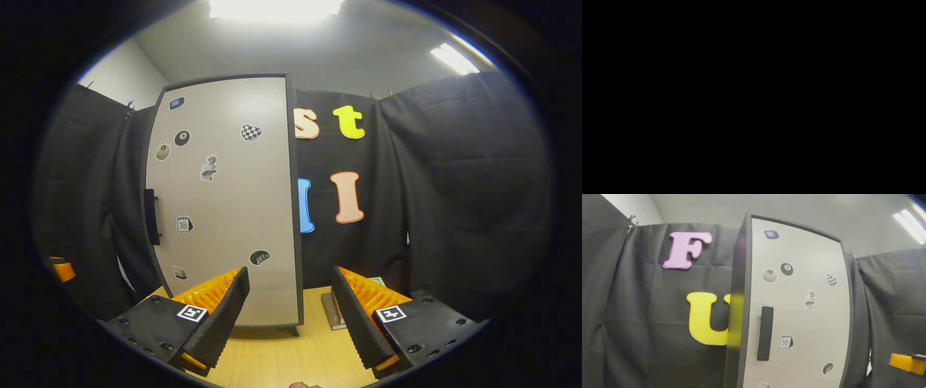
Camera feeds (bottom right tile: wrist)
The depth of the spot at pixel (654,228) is 890 millimetres.
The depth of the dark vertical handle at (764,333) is 392 millimetres.
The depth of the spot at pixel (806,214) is 2069 millimetres.
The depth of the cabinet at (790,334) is 421 millimetres.
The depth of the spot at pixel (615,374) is 556 millimetres.
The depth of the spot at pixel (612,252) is 749 millimetres.
